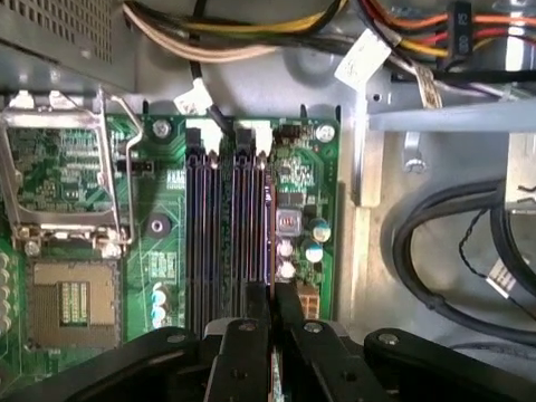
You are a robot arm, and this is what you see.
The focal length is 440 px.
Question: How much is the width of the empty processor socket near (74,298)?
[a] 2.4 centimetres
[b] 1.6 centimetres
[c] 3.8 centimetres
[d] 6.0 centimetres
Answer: [c] 3.8 centimetres

